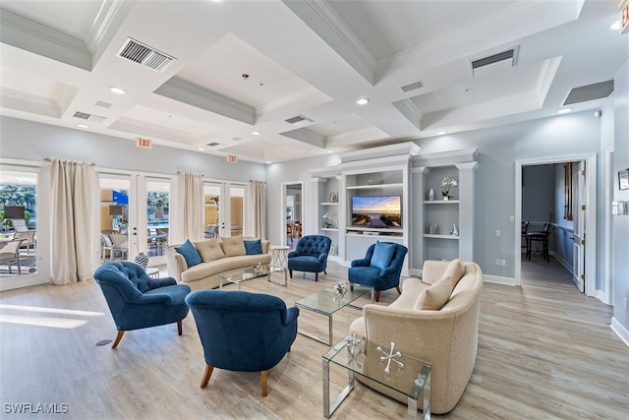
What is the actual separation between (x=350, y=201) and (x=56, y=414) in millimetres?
5777

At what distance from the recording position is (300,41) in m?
2.45

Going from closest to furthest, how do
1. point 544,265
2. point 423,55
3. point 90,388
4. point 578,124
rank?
point 90,388
point 423,55
point 578,124
point 544,265

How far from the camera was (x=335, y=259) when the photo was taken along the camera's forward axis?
23.6 feet

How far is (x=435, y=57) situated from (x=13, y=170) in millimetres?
6942

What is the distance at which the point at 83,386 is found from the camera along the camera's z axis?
7.16ft

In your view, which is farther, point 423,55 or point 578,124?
point 578,124

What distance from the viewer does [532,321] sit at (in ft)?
11.0

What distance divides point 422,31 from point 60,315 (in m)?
5.68

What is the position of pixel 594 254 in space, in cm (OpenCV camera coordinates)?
(445, 70, 420)

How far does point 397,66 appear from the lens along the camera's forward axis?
311 centimetres

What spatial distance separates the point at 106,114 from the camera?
175 inches

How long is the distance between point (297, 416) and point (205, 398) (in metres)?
0.74

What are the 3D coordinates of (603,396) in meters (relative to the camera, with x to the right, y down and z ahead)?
(2.24, 1.45, 2.05)

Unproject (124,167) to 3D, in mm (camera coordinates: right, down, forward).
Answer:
(-4307, -957, 5977)

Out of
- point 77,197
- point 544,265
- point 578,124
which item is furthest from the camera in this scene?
point 544,265

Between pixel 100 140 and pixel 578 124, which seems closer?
pixel 578 124

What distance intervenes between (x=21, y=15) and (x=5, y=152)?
10.9 ft

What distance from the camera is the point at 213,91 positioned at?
4.18 metres

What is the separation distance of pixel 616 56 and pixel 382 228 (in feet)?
13.7

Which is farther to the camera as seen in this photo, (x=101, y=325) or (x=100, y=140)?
(x=100, y=140)

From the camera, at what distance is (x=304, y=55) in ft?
8.75

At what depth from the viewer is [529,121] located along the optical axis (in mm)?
4738
